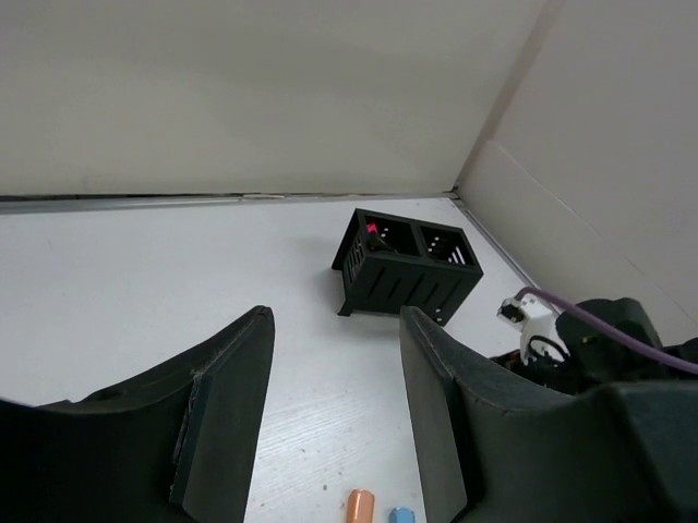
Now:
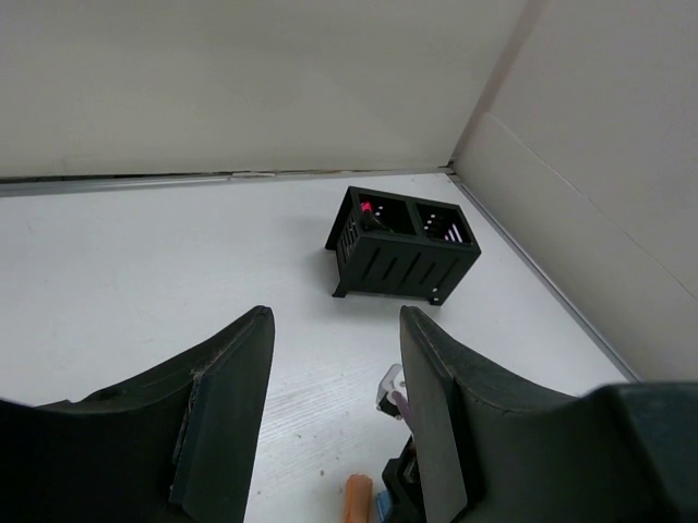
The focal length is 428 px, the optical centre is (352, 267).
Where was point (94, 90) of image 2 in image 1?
[117, 115]
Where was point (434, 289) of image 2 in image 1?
[437, 309]
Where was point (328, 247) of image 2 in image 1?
[335, 267]
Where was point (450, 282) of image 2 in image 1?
[453, 303]
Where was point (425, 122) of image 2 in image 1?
[430, 149]
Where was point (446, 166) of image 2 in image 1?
[450, 191]
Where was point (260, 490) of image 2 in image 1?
[263, 503]
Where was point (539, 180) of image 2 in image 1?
[541, 206]
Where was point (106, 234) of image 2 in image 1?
[122, 251]
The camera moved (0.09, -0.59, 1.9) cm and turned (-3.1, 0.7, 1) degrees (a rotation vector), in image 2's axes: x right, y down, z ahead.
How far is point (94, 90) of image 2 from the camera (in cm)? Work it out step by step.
In image 1: (117, 115)
Lens distortion: small
With the camera's turn undone = (117, 115) rotated by (3.1, -0.7, -1) degrees = (102, 92)
Shift in x = 102 - 94 = 8 px, too small to triangulate
Depth by eye ~ 56.6 cm
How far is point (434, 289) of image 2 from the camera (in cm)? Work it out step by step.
In image 1: (437, 309)
Lens distortion: small
With the camera's turn undone = (437, 309) rotated by (3.1, -0.7, -1) degrees = (432, 284)
Shift in y = 284 - 289 = -5 px, too small to triangulate
Depth by eye ~ 65.1 cm
